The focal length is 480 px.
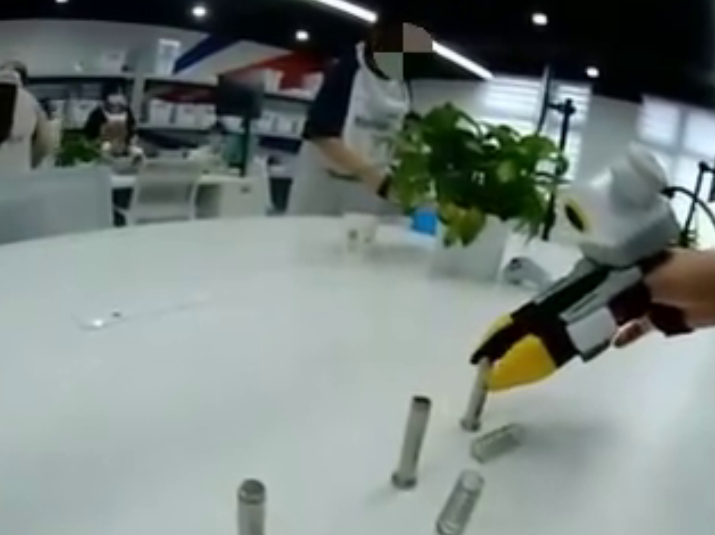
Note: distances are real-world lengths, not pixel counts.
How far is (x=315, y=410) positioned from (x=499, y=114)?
5.288m

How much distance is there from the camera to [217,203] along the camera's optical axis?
9.947ft

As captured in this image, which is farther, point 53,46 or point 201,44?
point 201,44

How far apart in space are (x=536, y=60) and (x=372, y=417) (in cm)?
519.7

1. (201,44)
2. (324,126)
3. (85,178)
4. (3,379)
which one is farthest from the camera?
(201,44)

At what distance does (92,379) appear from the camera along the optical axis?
348 millimetres

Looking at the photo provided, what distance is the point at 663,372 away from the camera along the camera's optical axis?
555 mm

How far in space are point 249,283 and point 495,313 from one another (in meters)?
0.360

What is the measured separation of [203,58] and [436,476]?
5.510 m

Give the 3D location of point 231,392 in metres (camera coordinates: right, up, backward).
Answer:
(-0.100, -0.094, -0.358)

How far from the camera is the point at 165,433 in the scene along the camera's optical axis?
11.42 inches

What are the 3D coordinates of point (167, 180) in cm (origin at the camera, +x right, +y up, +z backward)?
(-116.9, 58.5, -281.7)

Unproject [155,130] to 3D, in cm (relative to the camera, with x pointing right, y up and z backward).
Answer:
(-208.7, 152.8, -463.7)

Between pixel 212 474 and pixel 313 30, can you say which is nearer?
pixel 212 474

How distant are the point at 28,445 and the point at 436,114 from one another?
873mm

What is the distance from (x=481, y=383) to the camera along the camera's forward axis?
1.109 ft

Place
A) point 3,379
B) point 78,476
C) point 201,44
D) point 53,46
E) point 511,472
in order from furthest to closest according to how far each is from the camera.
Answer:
point 201,44, point 53,46, point 3,379, point 511,472, point 78,476

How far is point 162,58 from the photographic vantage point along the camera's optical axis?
454.2 centimetres

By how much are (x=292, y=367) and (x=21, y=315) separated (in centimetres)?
34.6

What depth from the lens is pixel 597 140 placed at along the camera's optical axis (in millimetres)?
4423

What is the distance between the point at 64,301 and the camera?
52.1 centimetres

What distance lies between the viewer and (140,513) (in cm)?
21.2

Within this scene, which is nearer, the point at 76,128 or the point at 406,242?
the point at 406,242
